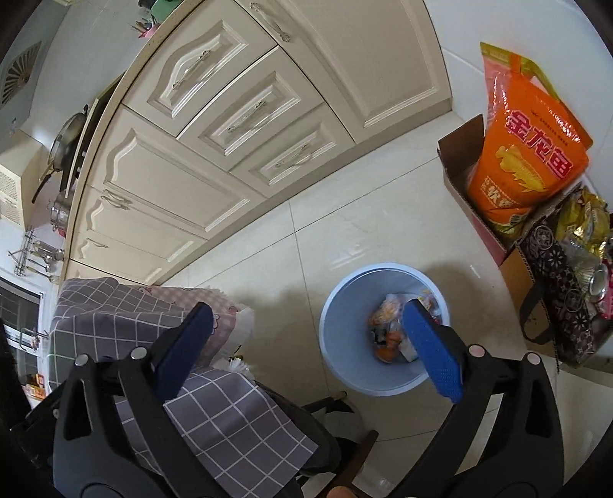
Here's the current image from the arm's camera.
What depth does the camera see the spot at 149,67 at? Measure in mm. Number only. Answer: 376
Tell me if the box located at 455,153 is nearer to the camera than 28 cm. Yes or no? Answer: No.
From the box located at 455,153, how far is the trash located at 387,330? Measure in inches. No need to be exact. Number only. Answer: 20
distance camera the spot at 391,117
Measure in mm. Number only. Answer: 693
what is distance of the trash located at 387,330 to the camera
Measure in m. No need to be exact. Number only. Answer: 0.53
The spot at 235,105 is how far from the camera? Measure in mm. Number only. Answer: 562
